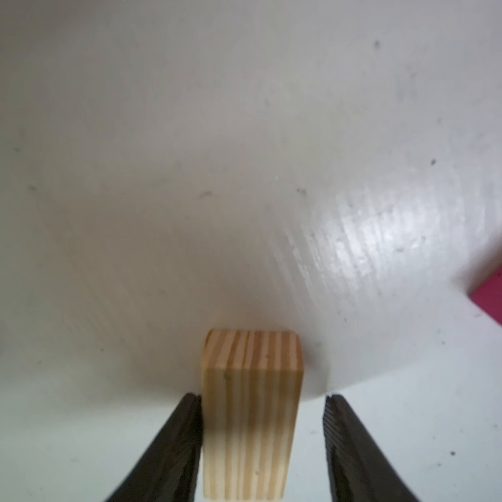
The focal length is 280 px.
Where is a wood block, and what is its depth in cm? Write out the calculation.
Location: (251, 361)
Edges: (203, 415), (296, 415)
Size in the image = 296 - 203 = 93 px
True size: about 2.7 cm
Depth = focal length * true size / size in the image = 280 * 2.7 / 93 = 8.1 cm
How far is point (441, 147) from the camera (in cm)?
6.8
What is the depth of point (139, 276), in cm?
8.1
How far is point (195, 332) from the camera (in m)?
0.089
